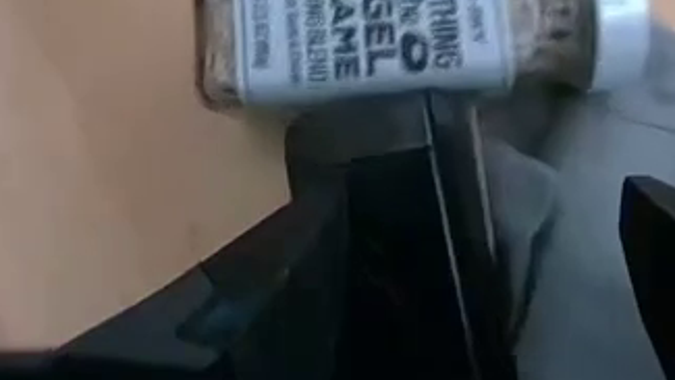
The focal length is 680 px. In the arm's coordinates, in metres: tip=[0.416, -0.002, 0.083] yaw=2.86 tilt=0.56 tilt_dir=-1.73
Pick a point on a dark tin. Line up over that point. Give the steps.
Dark tin: at (414, 268)
Where the gripper would land: (477, 213)
Gap right in the picture ≈ -0.011 m
Gap up in the picture ≈ -0.009 m
Picture right, in the arm's axes = (cos(yaw), sin(yaw)) = (cos(2.86), sin(2.86)) = (-0.961, 0.278)
Picture up, in the arm's axes = (-sin(yaw), cos(yaw)) = (-0.278, -0.961)
Move = gap right × picture right + gap up × picture up = -0.011 × (-0.961, 0.278) + (-0.009) × (-0.278, -0.961) = (0.013, 0.006) m
Goal = tip + move = (0.416, -0.002) + (0.013, 0.006) = (0.429, 0.004) m
Distance to move = √(0.013² + 0.006²) = 0.014 m
Lined up before moving (within 0.02 m)? 0.014 < 0.02, so yes
